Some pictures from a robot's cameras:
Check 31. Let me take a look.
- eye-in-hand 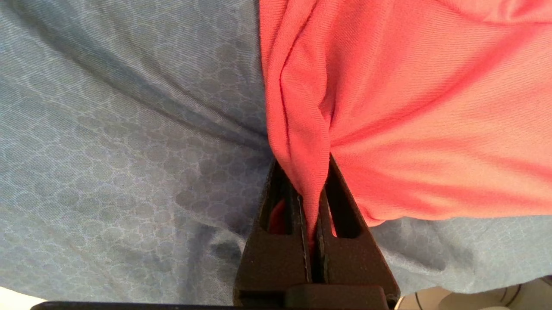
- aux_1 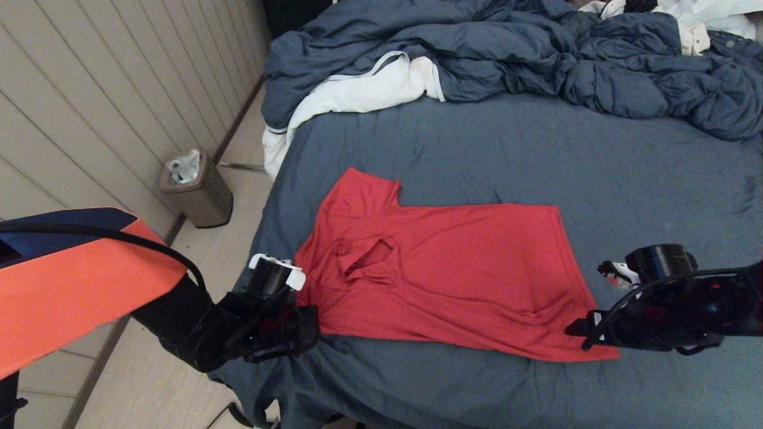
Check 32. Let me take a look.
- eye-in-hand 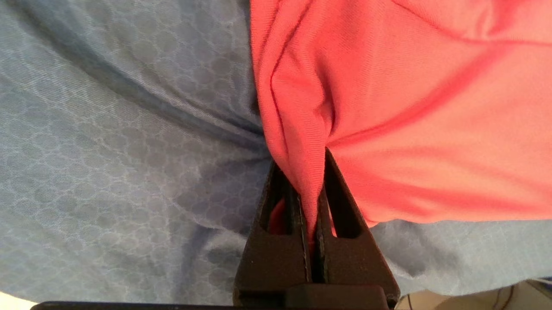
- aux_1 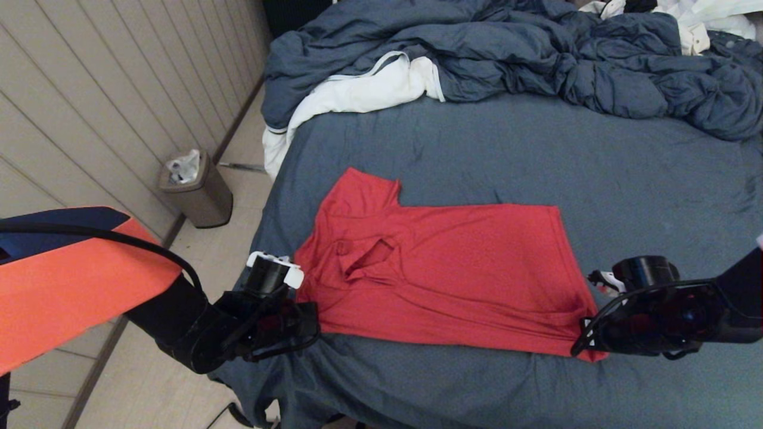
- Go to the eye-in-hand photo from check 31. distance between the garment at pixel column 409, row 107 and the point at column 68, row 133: 12.6 centimeters.
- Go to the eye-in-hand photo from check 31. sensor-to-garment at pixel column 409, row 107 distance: 11.2 centimeters.
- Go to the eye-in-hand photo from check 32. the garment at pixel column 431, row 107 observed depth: 12.1 centimeters.
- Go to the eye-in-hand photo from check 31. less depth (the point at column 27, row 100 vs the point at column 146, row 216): The point at column 27, row 100.
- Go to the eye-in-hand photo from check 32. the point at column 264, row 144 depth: 11.7 centimeters.
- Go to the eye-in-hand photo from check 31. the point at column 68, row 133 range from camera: 9.5 centimeters.
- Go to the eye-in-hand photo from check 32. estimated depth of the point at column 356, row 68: 10.2 centimeters.
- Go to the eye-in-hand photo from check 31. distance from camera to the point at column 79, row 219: 11.0 centimeters.
